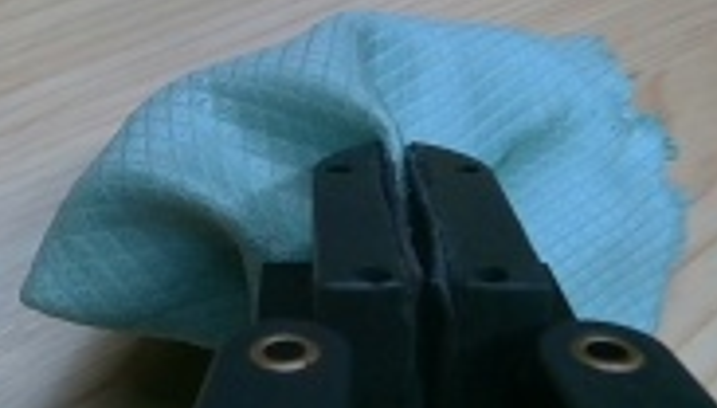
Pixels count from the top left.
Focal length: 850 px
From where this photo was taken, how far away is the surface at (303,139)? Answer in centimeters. 10.8
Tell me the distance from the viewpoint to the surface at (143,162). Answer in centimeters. 9.8
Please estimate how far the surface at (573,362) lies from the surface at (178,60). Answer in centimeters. 11.4
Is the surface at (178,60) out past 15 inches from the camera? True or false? false
